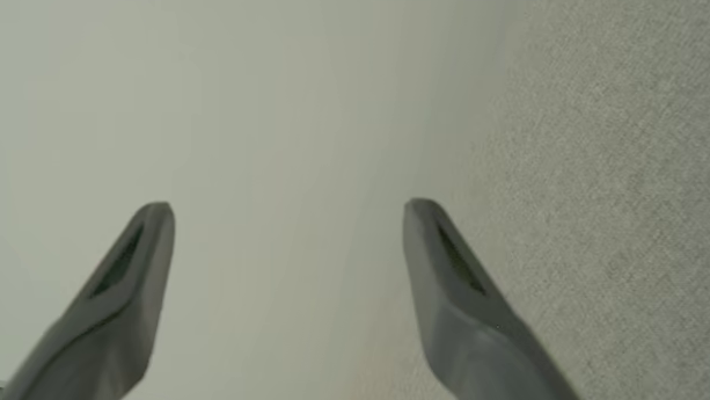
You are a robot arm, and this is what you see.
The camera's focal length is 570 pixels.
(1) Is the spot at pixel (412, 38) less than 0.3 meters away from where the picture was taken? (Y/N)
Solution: N
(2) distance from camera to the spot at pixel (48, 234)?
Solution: 0.849 meters
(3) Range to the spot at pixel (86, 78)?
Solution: 0.692 meters
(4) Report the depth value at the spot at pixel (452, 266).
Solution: 0.098 meters
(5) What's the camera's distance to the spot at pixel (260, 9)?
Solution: 0.653 meters
